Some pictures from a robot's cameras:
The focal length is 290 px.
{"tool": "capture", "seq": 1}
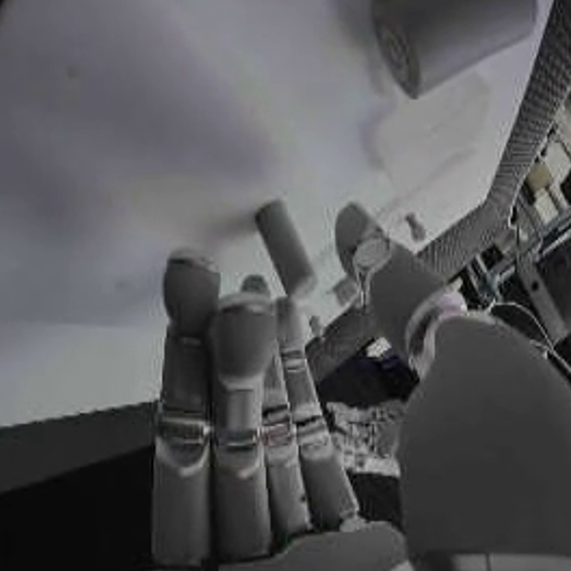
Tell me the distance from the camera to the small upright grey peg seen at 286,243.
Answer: 5.5 inches.
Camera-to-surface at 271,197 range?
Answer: 6.1 inches.
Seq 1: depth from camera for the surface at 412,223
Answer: 9.5 inches.
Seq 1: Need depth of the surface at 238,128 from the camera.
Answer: 4.5 inches.
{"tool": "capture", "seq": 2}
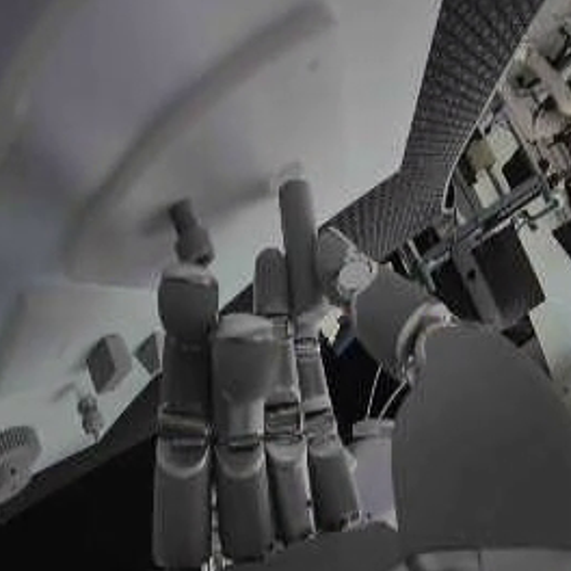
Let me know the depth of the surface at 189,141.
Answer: 3.6 inches.
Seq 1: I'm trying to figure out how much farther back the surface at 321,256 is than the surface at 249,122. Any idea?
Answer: 4.5 inches.
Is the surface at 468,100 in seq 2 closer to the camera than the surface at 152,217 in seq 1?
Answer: No.
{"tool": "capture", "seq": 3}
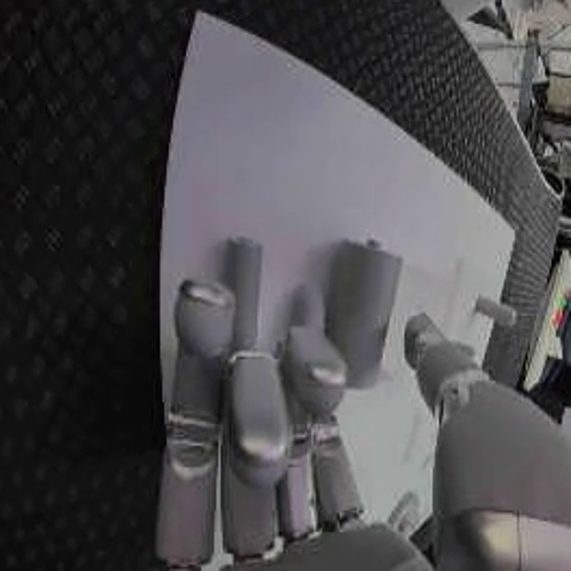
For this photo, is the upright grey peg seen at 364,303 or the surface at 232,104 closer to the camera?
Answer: The surface at 232,104.
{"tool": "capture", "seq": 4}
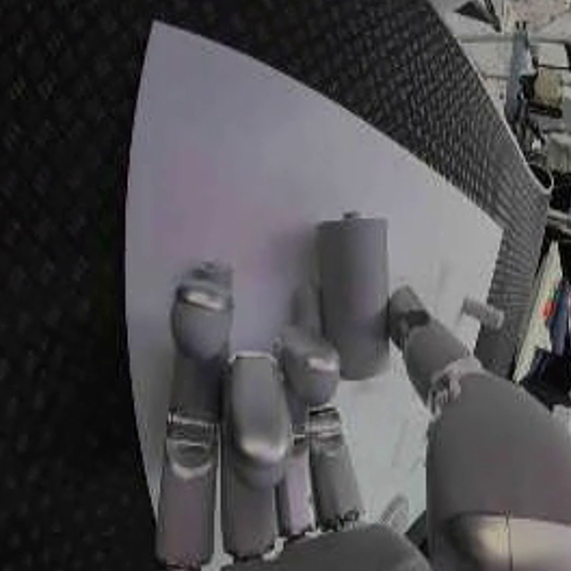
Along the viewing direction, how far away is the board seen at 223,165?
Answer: 4.5 inches.
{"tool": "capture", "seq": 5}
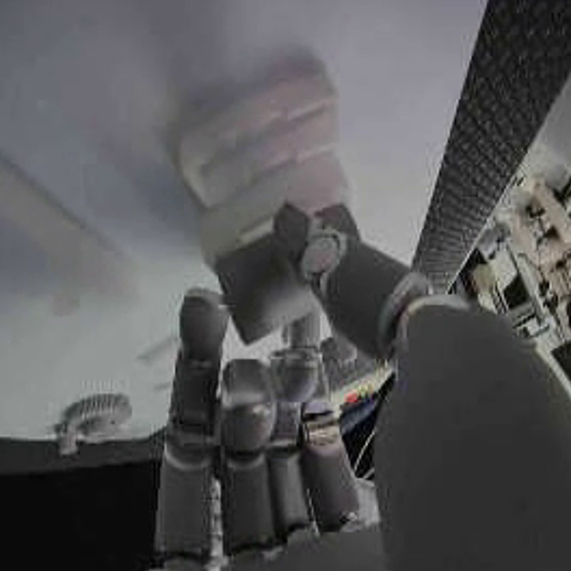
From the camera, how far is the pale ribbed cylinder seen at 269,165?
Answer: 4.8 inches.
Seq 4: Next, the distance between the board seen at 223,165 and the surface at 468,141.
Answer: 8.7 inches.
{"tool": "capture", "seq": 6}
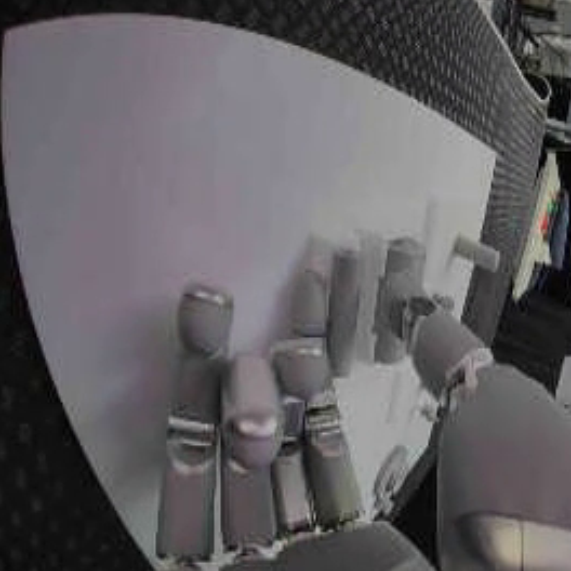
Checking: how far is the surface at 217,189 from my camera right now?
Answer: 4.1 inches.
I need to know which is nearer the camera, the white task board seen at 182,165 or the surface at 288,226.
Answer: The white task board seen at 182,165.
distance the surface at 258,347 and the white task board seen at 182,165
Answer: 2.7 inches.
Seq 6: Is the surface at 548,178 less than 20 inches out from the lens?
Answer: No.
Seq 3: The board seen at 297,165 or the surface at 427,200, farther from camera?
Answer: The surface at 427,200.
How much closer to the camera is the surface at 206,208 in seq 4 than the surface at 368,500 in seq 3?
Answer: 4.6 inches.
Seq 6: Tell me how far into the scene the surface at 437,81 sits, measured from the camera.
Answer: 6.7 inches.
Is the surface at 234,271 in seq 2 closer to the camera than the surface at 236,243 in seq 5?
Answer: No.
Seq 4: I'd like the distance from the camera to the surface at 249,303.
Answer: 5.2 inches.
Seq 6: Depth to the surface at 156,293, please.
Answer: 3.9 inches.
